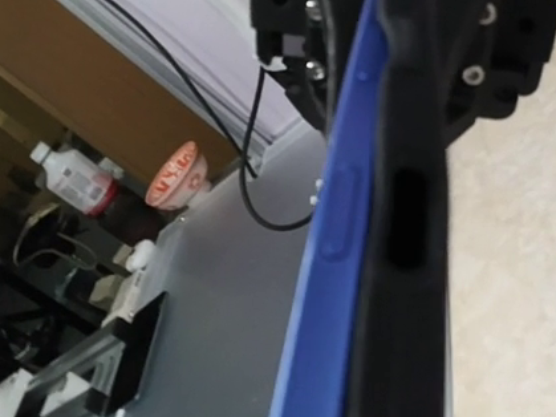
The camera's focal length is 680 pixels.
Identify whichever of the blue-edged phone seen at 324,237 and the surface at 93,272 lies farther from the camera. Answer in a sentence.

Comparing the blue-edged phone seen at 324,237 with the surface at 93,272, the object at greater depth is the surface at 93,272.

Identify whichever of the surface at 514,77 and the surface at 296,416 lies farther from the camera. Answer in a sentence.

Comparing the surface at 514,77 with the surface at 296,416, the object at greater depth is the surface at 514,77.

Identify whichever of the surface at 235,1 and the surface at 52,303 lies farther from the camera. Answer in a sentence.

Comparing the surface at 235,1 with the surface at 52,303, the object at greater depth is the surface at 52,303.

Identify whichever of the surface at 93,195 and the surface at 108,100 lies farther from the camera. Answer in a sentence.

Comparing the surface at 93,195 with the surface at 108,100, the object at greater depth is the surface at 108,100.

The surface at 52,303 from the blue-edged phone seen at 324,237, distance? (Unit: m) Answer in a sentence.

The blue-edged phone seen at 324,237 lies at a distance from the surface at 52,303 of about 3.729 meters.

